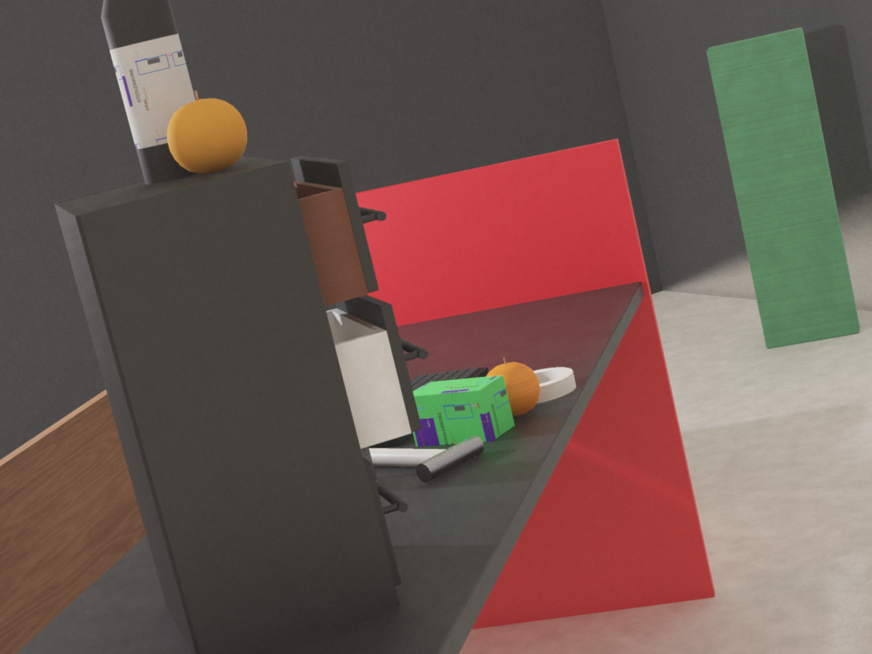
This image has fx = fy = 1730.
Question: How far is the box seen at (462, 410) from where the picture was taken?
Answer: Roughly 2.42m from the viewpoint.

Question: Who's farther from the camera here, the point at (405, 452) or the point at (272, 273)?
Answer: The point at (405, 452).

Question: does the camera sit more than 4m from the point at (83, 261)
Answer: no

